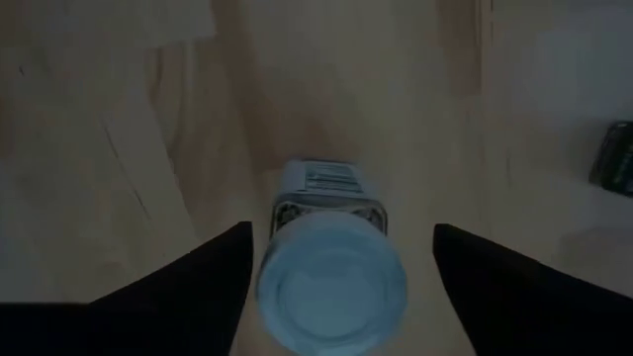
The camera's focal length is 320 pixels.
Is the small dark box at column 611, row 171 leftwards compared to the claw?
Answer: no
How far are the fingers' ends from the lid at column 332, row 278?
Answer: approximately 2.1 centimetres
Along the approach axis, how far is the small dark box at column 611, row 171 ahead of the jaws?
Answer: approximately 8.4 centimetres
